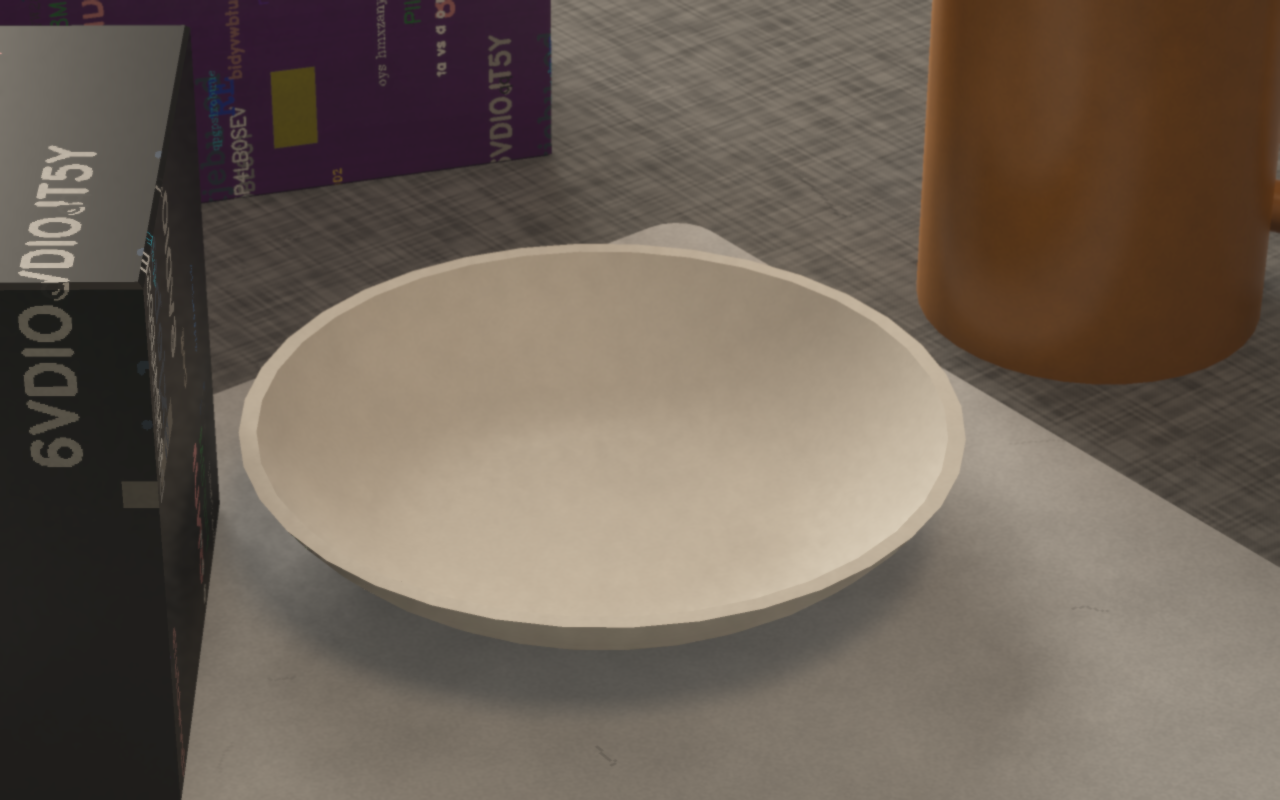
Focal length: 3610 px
Question: How far away from the viewer does the surface at (138,588) sit (centimetres)?
Answer: 54.2 centimeters

Question: Range to the surface at (1077,342) (centimetres)?
Answer: 67.2 centimeters

Question: which one closer to camera, the bowl at (602,443) or the surface at (57,572)?
Answer: The surface at (57,572)

